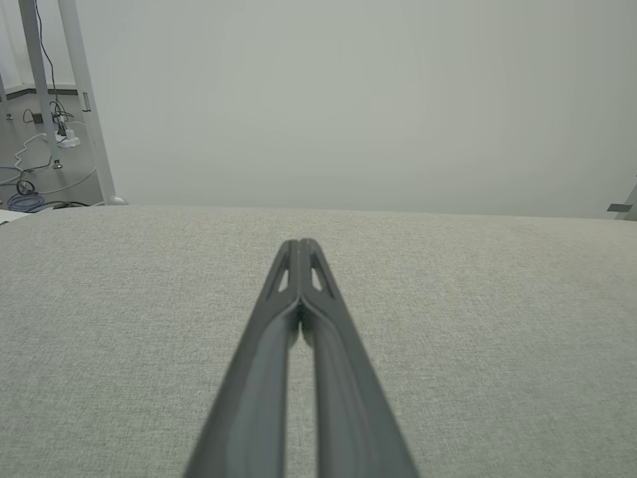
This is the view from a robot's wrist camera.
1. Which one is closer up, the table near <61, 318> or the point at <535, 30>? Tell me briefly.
The table near <61, 318>, by the look of it.
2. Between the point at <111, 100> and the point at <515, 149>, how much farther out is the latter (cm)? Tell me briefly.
Close to 15 centimetres.
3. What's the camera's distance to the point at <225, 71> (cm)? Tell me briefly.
The camera is 55 centimetres from the point at <225, 71>.
